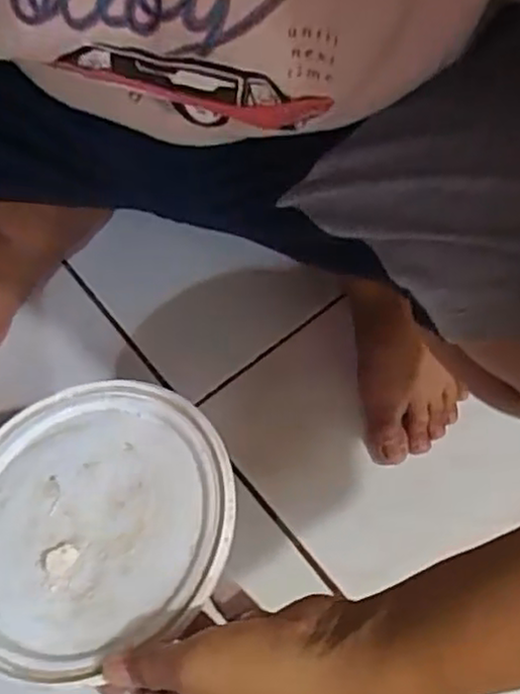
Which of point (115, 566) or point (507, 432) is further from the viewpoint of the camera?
point (507, 432)

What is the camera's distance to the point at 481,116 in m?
0.289

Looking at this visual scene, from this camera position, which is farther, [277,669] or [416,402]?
[416,402]

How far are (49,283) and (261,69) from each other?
45.5 centimetres

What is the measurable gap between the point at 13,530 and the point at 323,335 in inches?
12.69

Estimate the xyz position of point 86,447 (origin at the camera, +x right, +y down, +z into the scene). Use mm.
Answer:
(-106, 62, 434)

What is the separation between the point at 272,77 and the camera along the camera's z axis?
26.9cm

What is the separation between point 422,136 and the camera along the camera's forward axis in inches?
12.24

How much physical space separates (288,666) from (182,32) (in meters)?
0.243

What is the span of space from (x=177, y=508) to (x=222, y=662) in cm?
11.4

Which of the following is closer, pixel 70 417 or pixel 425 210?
pixel 425 210

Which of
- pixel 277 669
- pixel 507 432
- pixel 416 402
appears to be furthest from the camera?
pixel 507 432

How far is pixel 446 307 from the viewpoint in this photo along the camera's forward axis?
30.6cm

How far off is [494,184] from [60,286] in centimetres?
48.0

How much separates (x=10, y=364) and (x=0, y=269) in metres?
0.084

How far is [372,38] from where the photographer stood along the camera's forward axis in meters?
0.247

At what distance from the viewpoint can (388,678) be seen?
0.848 feet

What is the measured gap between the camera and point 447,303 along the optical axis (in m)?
0.305

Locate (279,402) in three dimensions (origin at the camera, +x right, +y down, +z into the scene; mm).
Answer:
(17, 50, 616)

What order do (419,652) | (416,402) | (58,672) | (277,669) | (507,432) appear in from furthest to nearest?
(507,432) > (416,402) > (58,672) > (277,669) > (419,652)

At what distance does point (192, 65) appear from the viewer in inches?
10.57

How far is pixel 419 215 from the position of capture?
31.1 centimetres

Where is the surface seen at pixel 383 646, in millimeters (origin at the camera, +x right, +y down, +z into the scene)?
(49, 120, 268)
